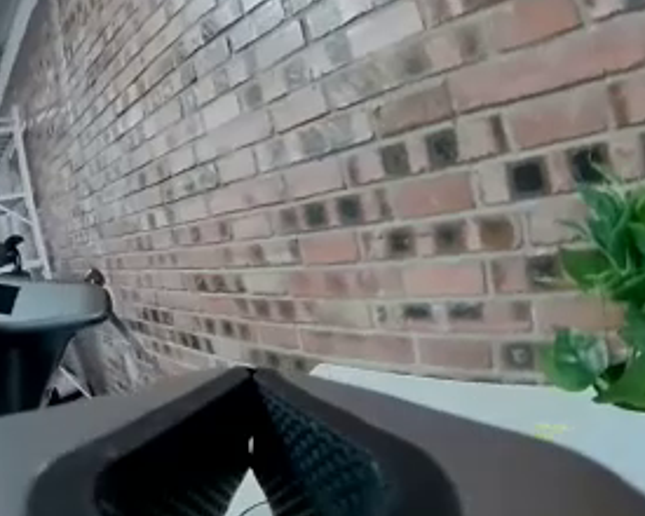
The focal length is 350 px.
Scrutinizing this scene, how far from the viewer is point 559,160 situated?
1.274 ft

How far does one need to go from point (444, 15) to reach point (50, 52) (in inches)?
64.88

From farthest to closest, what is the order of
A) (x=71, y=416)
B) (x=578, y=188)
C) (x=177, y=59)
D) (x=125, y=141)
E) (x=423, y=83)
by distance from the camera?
(x=125, y=141), (x=177, y=59), (x=423, y=83), (x=578, y=188), (x=71, y=416)

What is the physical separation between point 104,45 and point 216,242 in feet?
2.484

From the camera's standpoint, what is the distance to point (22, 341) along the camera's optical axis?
18.0 centimetres

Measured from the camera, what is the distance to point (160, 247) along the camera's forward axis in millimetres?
926

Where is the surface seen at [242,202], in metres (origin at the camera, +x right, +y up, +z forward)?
(-0.159, 0.110, 0.693)

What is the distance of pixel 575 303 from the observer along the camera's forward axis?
0.426 meters

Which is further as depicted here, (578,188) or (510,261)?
(510,261)

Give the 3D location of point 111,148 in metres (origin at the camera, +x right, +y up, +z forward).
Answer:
(-0.666, 0.336, 0.958)

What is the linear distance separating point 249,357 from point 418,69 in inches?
27.46

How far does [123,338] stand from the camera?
4.265ft

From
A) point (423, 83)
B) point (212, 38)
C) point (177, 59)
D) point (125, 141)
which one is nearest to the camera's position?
point (423, 83)

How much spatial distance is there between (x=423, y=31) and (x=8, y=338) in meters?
0.547

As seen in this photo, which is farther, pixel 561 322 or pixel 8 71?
pixel 8 71

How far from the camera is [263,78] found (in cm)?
57.3

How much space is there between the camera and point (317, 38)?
1.625 feet

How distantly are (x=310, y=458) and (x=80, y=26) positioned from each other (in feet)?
4.771

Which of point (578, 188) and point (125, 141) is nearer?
point (578, 188)

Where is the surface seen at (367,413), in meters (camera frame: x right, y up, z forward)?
(0.012, -0.040, 0.090)

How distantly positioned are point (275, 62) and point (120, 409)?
604 mm

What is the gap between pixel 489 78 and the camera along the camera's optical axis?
0.398m

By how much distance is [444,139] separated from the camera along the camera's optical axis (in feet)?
1.490
